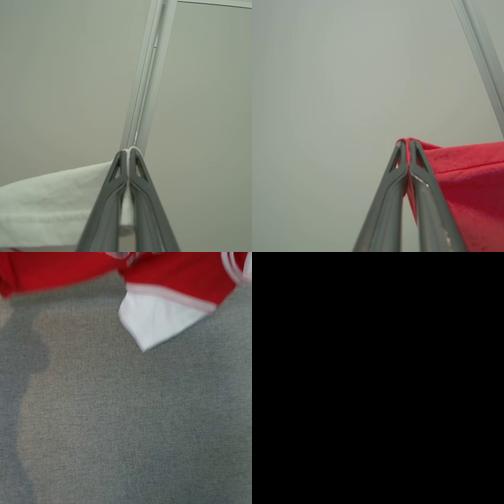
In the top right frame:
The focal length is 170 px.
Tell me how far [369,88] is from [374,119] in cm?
8.6

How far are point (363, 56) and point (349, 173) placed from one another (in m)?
0.318

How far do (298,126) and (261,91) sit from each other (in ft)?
0.430

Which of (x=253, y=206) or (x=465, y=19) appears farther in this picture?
(x=253, y=206)

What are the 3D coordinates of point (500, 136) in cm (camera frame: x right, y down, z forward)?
(34.8, 3.1, 44.2)

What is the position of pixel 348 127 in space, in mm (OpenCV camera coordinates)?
(-78, 4, 487)

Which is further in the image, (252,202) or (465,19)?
(252,202)

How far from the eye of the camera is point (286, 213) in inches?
19.55

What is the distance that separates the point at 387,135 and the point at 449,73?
248 mm

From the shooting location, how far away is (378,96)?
1.575ft

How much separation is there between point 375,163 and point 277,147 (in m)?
0.256

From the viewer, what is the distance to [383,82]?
0.479 metres

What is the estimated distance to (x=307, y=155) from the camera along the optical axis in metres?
0.494

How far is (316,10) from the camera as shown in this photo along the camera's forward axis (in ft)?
1.605

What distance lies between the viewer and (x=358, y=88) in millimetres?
484

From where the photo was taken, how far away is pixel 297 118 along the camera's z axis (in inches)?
19.50

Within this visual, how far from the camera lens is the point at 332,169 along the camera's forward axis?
490 millimetres

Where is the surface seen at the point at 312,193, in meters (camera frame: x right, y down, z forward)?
(-0.168, 0.177, 0.493)

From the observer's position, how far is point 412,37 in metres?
0.472

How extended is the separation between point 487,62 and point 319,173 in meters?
0.560
